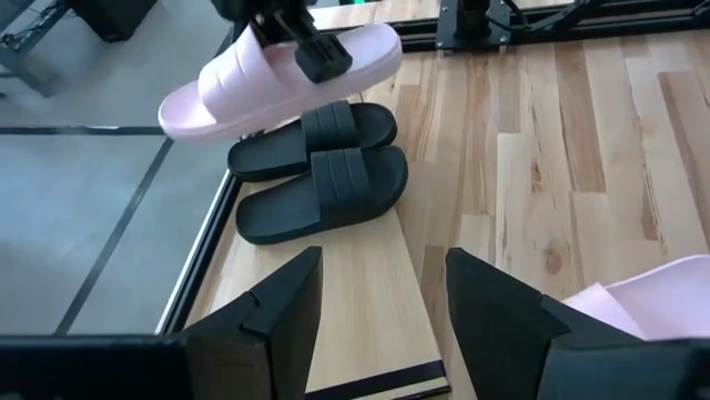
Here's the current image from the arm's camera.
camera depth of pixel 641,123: 0.50 meters
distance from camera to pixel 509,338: 0.07 meters
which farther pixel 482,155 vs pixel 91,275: pixel 91,275
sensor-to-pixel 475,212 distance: 0.49 meters
